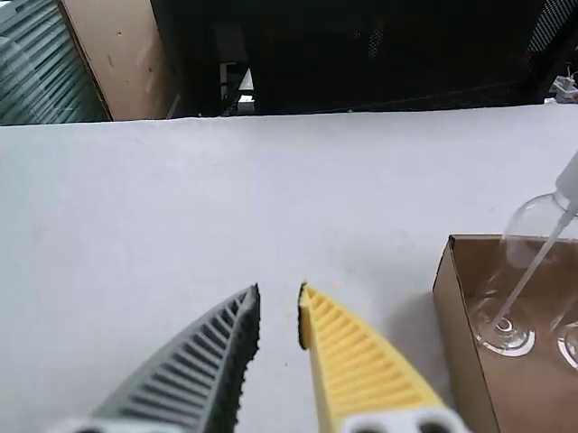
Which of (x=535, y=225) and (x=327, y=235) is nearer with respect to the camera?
(x=535, y=225)

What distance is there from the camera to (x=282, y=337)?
0.765 feet

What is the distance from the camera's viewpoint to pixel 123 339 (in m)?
0.234

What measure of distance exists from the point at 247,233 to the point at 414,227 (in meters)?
0.115

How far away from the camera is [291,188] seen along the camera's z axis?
305mm

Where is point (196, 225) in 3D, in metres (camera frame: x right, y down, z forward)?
(-0.058, 0.009, 0.285)

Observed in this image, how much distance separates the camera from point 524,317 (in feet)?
0.759

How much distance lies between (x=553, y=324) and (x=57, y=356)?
0.277 meters

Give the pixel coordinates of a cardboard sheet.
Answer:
(116,55)

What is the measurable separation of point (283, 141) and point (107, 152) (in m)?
0.143

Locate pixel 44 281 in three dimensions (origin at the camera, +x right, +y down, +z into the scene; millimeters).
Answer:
(-147, 44, 258)

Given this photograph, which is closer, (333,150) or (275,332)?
(275,332)

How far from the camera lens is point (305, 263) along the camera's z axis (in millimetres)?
265

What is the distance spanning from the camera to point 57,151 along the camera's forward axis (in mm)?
336

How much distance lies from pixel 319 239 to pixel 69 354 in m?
0.163

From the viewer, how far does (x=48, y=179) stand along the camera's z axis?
315mm

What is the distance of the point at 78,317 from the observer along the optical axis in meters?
0.242

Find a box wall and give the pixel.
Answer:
(461, 333)
